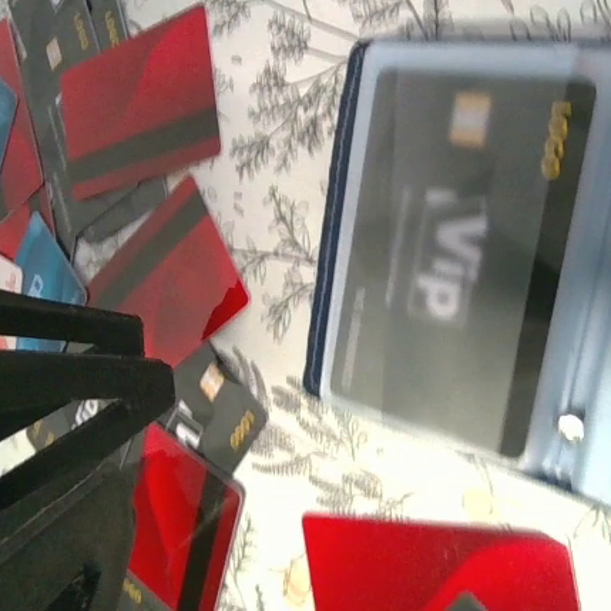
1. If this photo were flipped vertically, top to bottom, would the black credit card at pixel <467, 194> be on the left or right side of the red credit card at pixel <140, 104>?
right
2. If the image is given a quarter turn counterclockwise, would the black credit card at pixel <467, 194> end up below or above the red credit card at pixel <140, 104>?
above
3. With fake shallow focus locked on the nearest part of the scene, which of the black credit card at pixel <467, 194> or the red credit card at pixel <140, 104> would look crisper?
the black credit card
